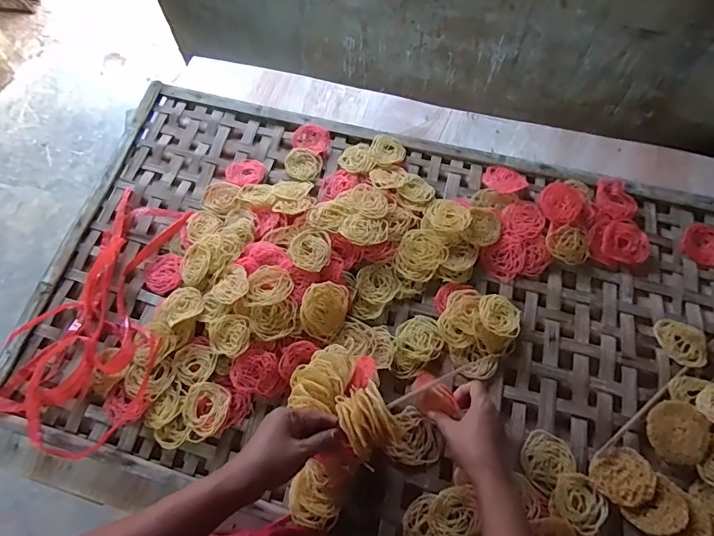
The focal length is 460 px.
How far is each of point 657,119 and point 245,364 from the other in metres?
1.306

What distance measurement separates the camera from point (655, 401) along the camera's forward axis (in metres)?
0.610

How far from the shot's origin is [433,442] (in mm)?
611

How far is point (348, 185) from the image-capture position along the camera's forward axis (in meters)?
0.768

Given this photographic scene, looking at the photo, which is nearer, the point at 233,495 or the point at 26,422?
the point at 233,495

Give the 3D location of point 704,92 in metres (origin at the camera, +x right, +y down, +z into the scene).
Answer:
(0.878, -0.444, 1.170)

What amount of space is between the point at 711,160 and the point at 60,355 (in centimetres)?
107.6

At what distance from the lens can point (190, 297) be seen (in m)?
0.677

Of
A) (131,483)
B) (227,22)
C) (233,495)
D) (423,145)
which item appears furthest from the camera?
(227,22)

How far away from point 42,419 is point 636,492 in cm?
76.8

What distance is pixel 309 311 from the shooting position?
645 millimetres

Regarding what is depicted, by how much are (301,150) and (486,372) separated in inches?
18.59

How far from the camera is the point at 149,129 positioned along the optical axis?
0.835m

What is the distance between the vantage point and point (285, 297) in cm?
65.6

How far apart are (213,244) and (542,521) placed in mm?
571

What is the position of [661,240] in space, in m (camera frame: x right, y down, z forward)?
(0.471, -0.042, 0.717)

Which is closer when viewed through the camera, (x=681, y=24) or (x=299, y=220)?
(x=299, y=220)

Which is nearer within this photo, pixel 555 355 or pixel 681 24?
pixel 555 355

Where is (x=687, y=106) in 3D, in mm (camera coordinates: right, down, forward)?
(869, -426, 1216)

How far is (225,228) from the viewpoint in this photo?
72.4 cm

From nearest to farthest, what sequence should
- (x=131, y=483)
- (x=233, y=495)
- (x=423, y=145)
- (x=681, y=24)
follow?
(x=233, y=495) → (x=131, y=483) → (x=423, y=145) → (x=681, y=24)

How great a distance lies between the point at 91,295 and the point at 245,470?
0.426m

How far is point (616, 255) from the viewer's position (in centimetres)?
69.9
